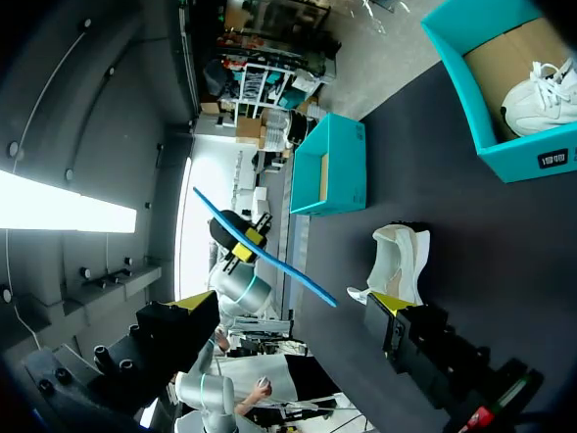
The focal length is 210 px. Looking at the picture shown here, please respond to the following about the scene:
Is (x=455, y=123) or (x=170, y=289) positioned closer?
(x=455, y=123)

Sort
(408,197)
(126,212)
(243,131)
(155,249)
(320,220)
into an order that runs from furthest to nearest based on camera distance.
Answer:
(155,249) → (243,131) → (126,212) → (320,220) → (408,197)

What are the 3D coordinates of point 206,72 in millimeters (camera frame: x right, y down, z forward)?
(-1297, -2261, 2451)

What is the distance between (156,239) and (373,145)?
16.960ft

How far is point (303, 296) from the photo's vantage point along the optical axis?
40.52 inches

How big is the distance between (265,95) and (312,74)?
3.873 feet

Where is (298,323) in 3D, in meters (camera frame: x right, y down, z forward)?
(0.053, 0.608, 1.056)

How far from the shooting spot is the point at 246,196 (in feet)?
14.181

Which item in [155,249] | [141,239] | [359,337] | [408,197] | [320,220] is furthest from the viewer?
[155,249]

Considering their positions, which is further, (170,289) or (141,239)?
(170,289)

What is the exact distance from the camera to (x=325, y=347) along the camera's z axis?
714 mm

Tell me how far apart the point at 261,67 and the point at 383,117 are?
304.6 cm

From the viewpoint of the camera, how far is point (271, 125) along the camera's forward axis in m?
2.801

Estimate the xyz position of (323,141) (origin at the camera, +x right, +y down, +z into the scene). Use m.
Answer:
(0.143, -0.307, 0.795)

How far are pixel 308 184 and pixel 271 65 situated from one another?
287.4 cm

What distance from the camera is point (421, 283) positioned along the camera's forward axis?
35.9cm

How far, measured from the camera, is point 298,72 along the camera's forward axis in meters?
2.734

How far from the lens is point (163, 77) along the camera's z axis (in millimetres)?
2674

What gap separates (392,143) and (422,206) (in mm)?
209

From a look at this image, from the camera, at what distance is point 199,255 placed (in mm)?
4498

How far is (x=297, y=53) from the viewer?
255.0cm

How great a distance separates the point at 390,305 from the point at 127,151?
169.13 inches

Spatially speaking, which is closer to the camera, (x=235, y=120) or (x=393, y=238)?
(x=393, y=238)
